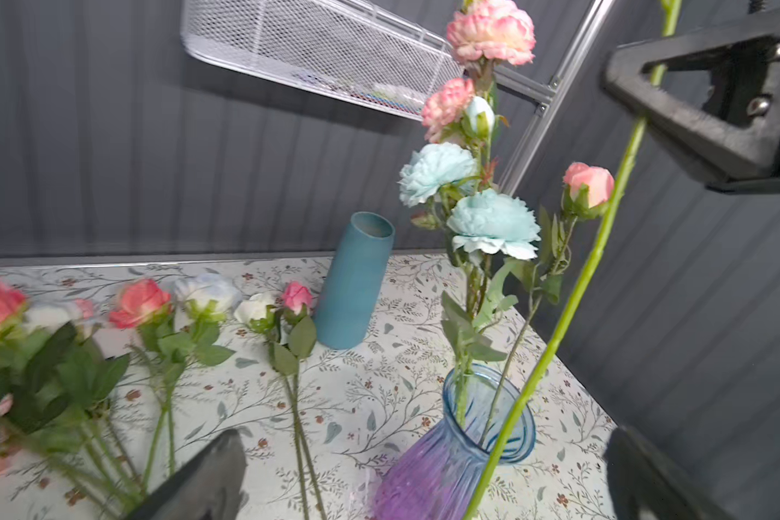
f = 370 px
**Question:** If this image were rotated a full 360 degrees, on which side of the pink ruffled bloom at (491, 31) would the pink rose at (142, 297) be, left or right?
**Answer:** left

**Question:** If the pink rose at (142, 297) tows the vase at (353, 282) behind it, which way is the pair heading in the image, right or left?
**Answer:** left

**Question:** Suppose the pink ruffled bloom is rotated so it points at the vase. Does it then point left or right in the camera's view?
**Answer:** left

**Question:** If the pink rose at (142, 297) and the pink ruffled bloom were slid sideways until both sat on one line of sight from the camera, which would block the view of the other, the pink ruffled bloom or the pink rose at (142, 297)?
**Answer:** the pink ruffled bloom

